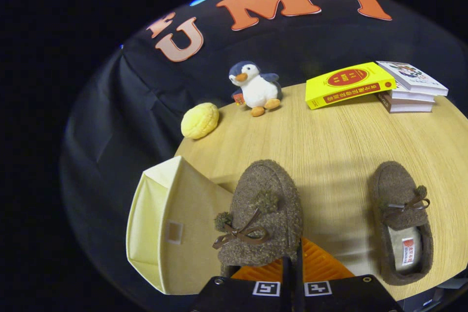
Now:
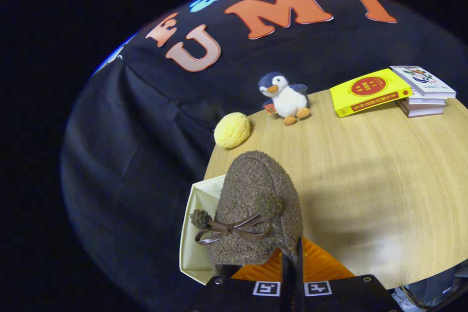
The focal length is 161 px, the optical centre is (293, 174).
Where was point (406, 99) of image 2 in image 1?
[389, 92]
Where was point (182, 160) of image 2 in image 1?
[155, 151]
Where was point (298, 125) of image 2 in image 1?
[265, 117]
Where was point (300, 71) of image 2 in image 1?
[278, 62]
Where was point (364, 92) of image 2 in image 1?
[341, 83]
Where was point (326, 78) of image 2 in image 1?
[305, 70]
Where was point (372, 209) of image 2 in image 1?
[335, 216]
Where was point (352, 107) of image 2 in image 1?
[324, 98]
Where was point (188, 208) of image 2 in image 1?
[137, 195]
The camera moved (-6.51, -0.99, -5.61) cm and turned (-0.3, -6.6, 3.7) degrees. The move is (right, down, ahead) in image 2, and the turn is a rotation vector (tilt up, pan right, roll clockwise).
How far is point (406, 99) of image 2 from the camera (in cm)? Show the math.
Same point in image 1: (389, 92)
Lens distortion: too large to triangulate
Depth ≈ 34.3 cm
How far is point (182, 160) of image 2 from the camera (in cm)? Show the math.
Same point in image 1: (155, 151)
Lens distortion: too large to triangulate
Depth ≈ 91.4 cm
